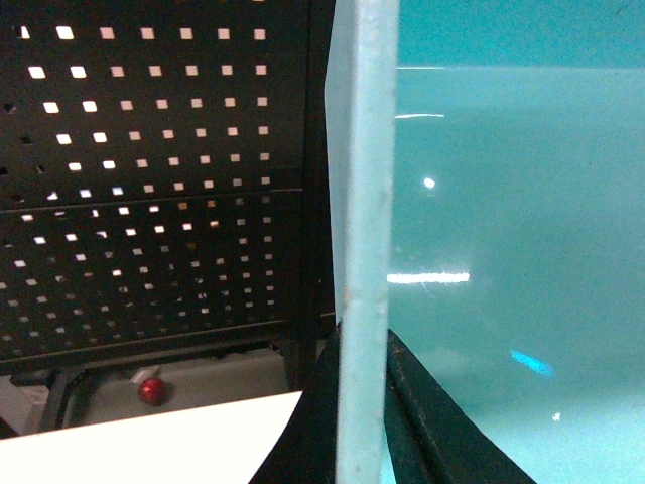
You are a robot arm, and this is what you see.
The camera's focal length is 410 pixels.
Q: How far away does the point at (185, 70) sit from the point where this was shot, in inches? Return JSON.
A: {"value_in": 16.5}
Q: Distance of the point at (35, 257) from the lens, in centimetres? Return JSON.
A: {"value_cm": 54.3}
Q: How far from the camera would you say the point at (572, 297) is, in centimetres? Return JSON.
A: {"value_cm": 16.8}
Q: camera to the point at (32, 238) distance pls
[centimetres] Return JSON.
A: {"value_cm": 52.2}
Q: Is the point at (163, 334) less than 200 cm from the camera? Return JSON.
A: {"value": true}
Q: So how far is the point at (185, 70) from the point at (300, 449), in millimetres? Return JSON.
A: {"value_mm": 443}
